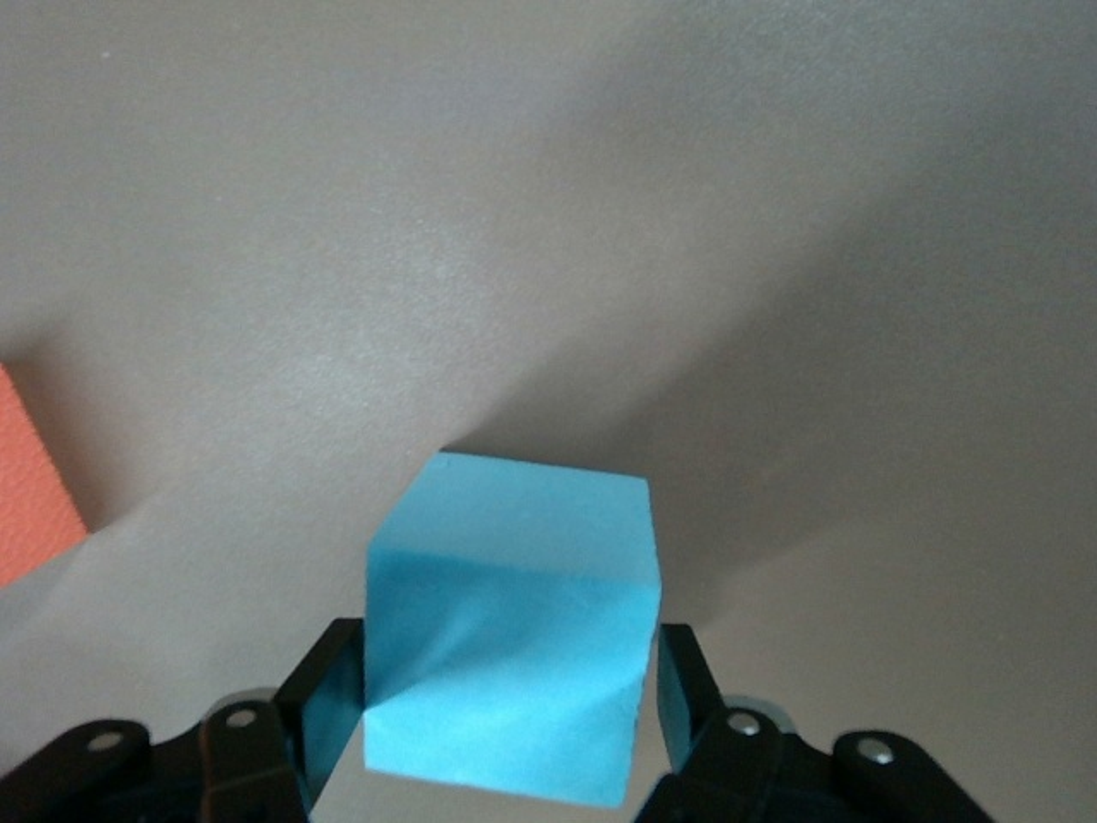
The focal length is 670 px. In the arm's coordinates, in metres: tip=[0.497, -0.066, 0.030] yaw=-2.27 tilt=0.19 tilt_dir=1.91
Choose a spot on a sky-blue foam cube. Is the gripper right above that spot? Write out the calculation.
Sky-blue foam cube: pixel (515, 626)
Where the gripper would land: (512, 670)
Gap right in the picture ≈ 0.005 m
Gap up in the picture ≈ 0.025 m
Picture right, in the arm's axes = (cos(yaw), sin(yaw)) = (cos(-2.27), sin(-2.27)) = (-0.644, -0.765)
Picture up, in the arm's axes = (-sin(yaw), cos(yaw)) = (0.765, -0.644)
Move = gap right × picture right + gap up × picture up = 0.005 × (-0.644, -0.765) + 0.025 × (0.765, -0.644) = (0.016, -0.020) m
Target = tip + move = (0.497, -0.066) + (0.016, -0.020) = (0.513, -0.086) m
Distance to move = √(0.016² + (-0.020)²) = 0.026 m
Lined up (within 0.02 m)? 0.026 ≥ 0.02, so no
